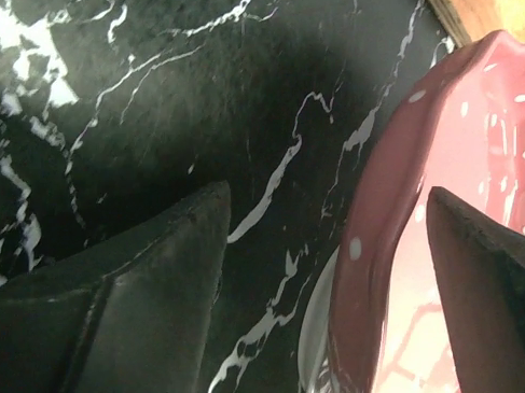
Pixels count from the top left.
Q1. Would you say the pink plate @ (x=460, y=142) is less than 40 millimetres from the gripper's fingertips?
A1. no

